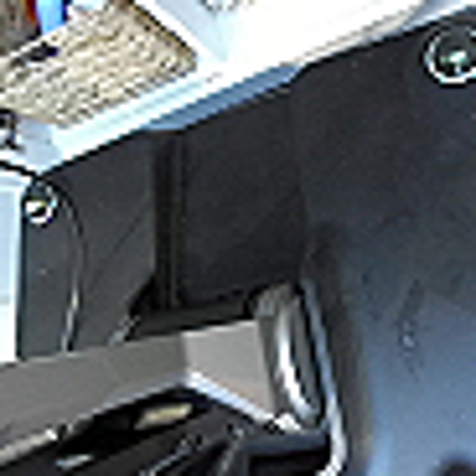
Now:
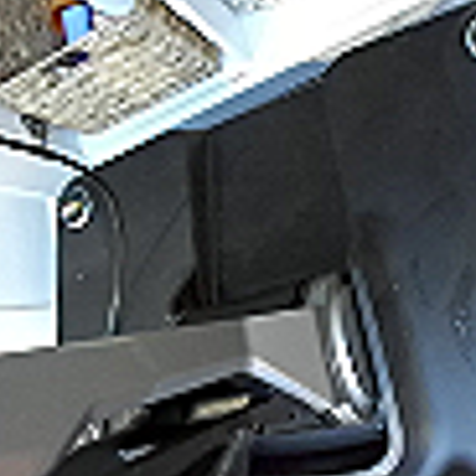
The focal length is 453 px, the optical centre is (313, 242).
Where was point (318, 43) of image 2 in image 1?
[295, 47]
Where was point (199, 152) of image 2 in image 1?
[166, 153]
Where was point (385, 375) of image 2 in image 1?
[331, 384]
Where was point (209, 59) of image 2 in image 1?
[183, 59]
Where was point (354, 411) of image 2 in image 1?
[297, 421]
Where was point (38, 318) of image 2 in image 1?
[0, 313]
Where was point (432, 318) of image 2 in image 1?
[379, 330]
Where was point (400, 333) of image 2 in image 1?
[350, 344]
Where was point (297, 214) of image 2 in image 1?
[259, 221]
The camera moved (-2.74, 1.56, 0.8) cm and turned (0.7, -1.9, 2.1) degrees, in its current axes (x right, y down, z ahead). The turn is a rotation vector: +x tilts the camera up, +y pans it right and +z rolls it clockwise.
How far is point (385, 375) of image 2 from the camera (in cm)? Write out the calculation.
Match in image 1: (331, 384)
Lens distortion: small
Corrected for the turn = (331, 384) rotated by (-0.7, 1.9, -2.1) degrees = (351, 389)
Shift in x = 351 − 385 = -34 px
Pixels from centre = 351 − 313 = 38 px
Depth = (focal length × move right − pixels from centre × move ahead) / shift = (453 × (-2.74) − 38 × 0.8) / (-34) = (-1241.22 − 30.4) / (-34) = -1271.62 / (-34) = 37.4 cm
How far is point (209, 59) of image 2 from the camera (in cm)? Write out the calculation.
Match in image 1: (183, 59)
Lens distortion: small
Corrected for the turn = (183, 59) rotated by (-0.7, 1.9, -2.1) degrees = (193, 72)
Shift in x = 193 − 209 = -16 px
Pixels from centre = 193 − 313 = -120 px
Depth = (focal length × move right − pixels from centre × move ahead) / shift = (453 × (-2.74) − (-120) × 0.8) / (-16) = (-1241.22 − (-96)) / (-16) = -1145.22 / (-16) = 71.6 cm
